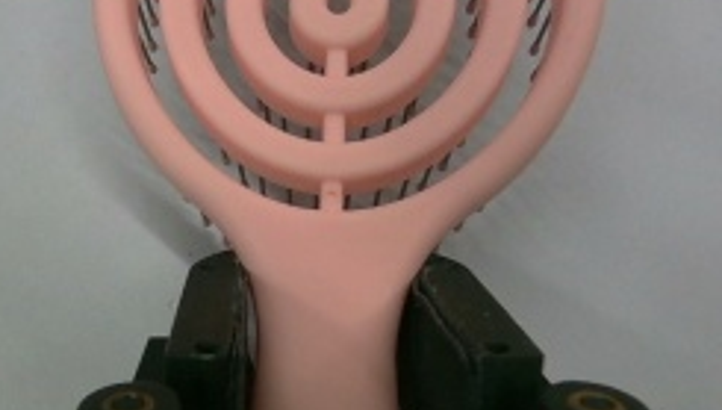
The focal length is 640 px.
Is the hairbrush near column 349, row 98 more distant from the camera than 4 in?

nope

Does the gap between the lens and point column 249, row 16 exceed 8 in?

nope

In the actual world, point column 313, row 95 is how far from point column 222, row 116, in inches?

0.5 in

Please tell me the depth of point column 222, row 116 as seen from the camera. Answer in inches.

3.2 in

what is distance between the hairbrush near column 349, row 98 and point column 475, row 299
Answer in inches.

1.1 in

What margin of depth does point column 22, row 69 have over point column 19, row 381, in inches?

0.8 in

